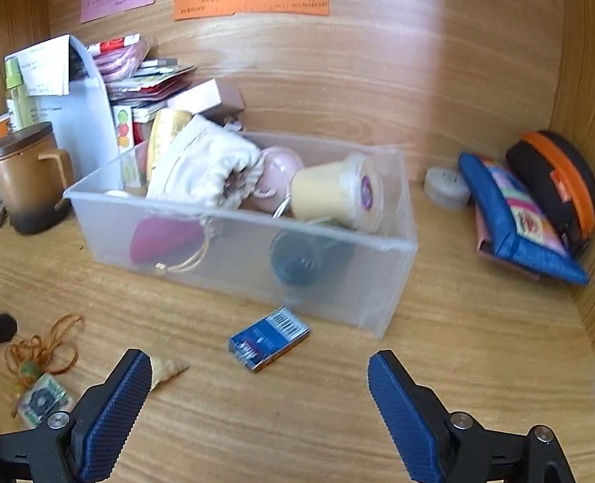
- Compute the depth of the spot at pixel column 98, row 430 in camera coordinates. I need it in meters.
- about 0.055 m
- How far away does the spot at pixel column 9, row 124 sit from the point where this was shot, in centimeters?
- about 31.3 cm
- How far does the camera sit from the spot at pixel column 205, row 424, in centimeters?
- about 14.7 cm
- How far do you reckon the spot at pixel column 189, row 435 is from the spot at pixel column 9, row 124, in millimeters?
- about 506 mm
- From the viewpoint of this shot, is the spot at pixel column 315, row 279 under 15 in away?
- yes
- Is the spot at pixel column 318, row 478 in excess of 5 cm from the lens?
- yes
